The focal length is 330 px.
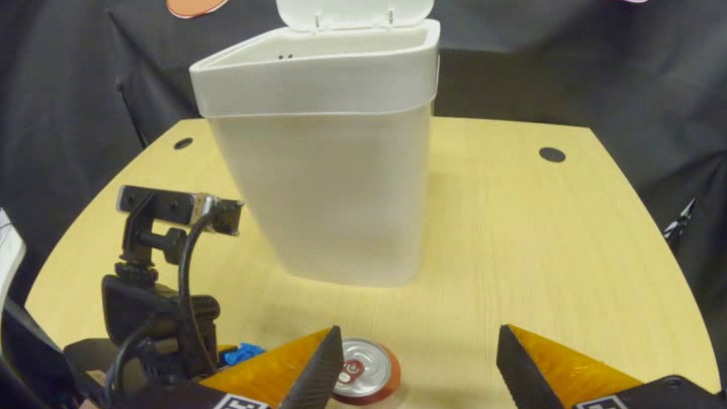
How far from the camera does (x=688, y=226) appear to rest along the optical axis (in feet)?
1.90

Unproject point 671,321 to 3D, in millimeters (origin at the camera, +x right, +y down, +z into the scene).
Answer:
(375, 180, 236)

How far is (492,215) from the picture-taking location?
44.5cm

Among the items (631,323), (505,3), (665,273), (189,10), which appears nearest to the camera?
(631,323)

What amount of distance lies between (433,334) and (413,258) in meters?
0.10

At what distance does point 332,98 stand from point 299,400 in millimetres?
193

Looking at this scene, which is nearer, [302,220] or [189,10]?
[302,220]

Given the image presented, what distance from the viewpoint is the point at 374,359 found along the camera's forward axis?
21.1 centimetres

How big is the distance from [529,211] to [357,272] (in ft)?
0.91

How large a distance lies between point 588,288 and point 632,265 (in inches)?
3.58

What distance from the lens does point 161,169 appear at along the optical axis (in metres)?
0.65

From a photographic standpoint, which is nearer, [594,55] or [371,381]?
[371,381]

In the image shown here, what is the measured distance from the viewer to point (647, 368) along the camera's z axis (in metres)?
0.21

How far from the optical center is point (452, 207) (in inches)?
18.48

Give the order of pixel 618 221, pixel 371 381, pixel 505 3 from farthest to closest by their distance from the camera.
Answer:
pixel 505 3, pixel 618 221, pixel 371 381

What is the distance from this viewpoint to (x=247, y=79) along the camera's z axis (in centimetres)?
20.4

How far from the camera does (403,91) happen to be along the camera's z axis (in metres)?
0.20

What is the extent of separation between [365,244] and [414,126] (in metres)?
0.15

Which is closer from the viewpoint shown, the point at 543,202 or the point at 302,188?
the point at 302,188

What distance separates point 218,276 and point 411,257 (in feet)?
0.89

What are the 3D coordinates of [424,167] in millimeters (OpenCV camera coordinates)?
(51, -36, 271)

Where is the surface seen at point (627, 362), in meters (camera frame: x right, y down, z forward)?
(0.280, 0.211, 0.226)

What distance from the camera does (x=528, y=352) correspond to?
0.10 m
